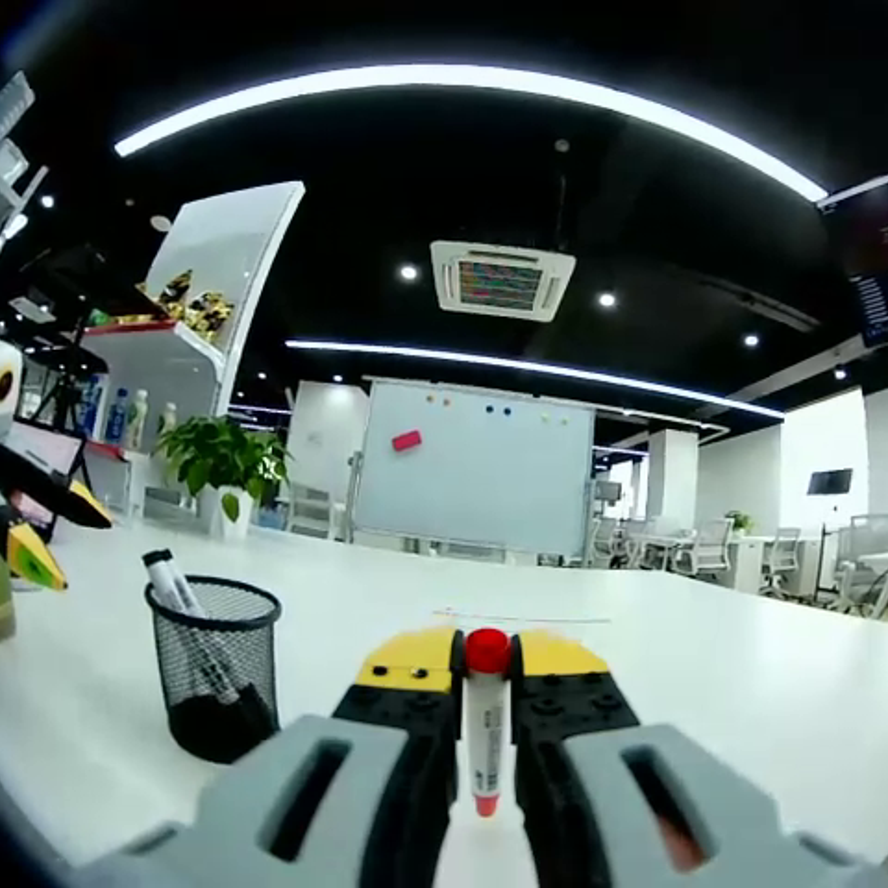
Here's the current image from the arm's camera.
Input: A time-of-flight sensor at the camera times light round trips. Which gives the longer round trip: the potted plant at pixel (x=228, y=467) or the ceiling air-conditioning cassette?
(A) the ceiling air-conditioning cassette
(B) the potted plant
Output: A
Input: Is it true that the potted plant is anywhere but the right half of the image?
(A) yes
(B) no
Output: A
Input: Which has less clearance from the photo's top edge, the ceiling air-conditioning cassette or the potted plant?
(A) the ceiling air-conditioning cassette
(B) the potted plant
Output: A
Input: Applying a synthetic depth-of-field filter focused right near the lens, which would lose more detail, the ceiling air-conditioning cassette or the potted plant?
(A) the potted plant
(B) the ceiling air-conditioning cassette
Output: B
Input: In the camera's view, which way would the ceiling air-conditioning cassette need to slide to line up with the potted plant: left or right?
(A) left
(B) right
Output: A
